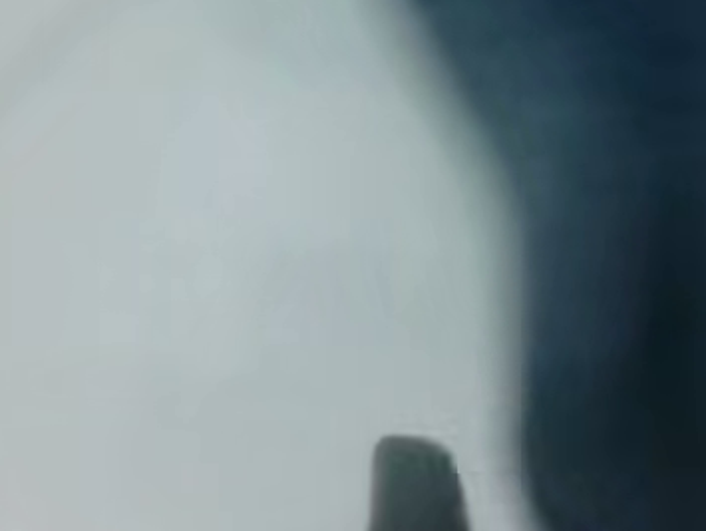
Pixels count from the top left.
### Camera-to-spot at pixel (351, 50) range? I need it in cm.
23.8 cm.

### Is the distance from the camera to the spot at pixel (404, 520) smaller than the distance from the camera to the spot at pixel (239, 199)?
Yes.

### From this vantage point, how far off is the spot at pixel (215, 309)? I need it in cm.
23.7 cm.

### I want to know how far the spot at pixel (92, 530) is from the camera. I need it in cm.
23.5 cm.

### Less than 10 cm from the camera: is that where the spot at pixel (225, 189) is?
No.

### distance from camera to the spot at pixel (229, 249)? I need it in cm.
23.8 cm.

